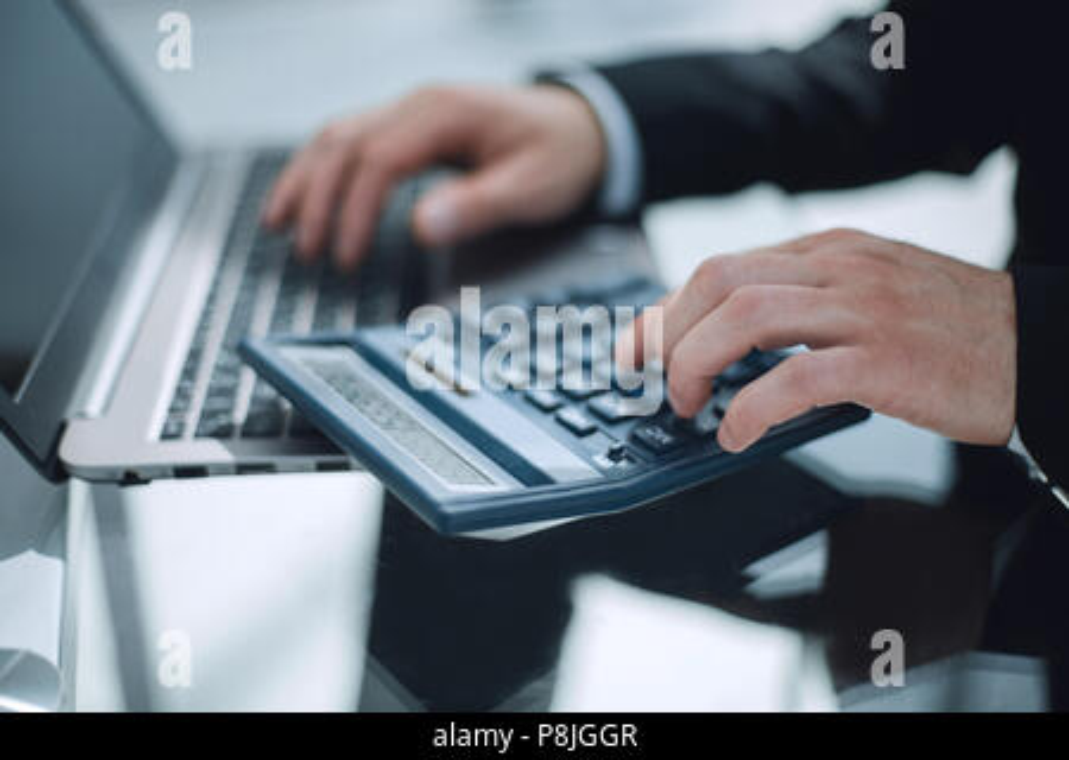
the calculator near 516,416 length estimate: 18.7 cm.
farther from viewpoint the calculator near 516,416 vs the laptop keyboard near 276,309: The laptop keyboard.
